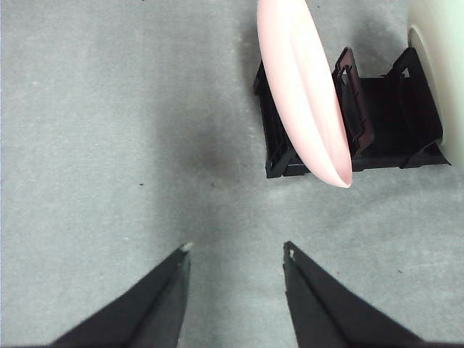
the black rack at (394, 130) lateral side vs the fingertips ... Right
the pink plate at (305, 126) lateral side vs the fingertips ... Right
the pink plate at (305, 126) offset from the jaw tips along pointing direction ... 12.1cm
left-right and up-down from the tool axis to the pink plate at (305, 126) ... 4.6cm right, 2.2cm up
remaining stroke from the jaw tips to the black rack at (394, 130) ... 27.2cm
